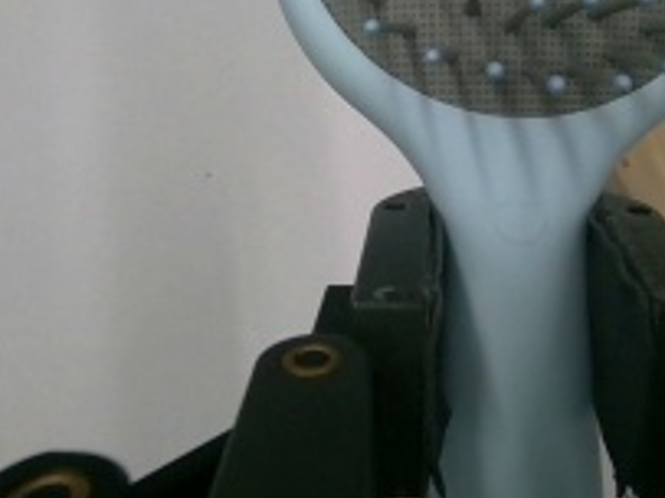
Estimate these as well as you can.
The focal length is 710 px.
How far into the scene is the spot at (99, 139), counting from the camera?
~251 millimeters.
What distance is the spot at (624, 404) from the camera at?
~73 millimeters.
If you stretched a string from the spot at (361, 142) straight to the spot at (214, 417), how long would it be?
~103 millimeters.
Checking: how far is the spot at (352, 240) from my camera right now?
~246 millimeters.
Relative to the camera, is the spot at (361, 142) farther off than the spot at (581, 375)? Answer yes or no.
Yes.
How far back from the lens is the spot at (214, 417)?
~236 millimeters.
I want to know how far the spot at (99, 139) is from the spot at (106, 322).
~61 millimeters.
